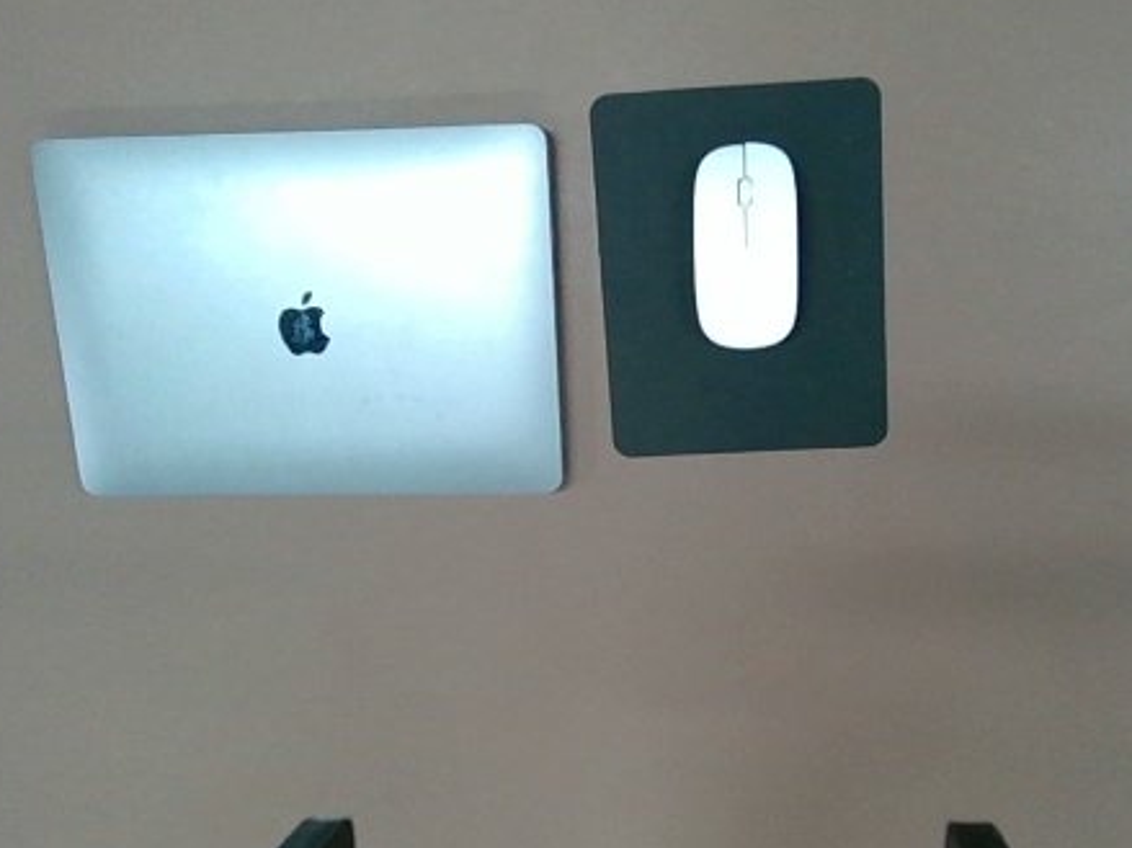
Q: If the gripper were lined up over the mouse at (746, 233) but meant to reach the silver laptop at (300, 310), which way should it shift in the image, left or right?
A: left
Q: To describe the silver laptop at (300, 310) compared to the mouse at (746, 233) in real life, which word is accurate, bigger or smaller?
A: bigger
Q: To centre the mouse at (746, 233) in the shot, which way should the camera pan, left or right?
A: right
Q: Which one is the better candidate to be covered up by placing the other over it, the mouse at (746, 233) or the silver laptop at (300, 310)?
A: the mouse
